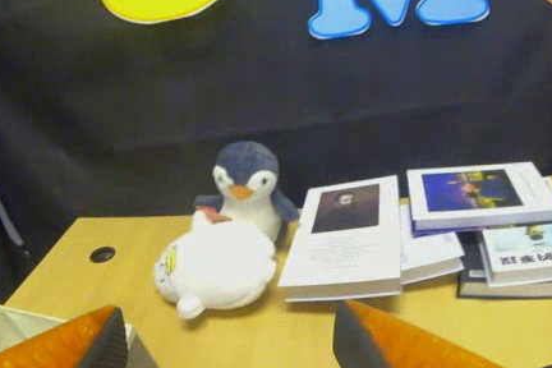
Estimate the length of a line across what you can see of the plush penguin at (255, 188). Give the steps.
Real size ≈ 14.5 cm
Endpoints: (213, 170), (293, 204)
Size in the image = √((293 − 213)² + (204 − 170)²) = 87 px
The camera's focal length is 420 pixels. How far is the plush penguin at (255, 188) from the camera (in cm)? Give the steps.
Distance from the camera = focal length × real size / size in the image = 420 × 14.5 / 87 = 70.0 cm
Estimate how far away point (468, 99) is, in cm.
71.2
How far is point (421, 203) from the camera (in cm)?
59.4
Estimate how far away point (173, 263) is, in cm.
58.3
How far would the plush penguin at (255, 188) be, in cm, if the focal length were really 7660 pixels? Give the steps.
Distance from the camera = focal length × real size / size in the image = 7660 × 14.5 / 87 = 1276.7 cm
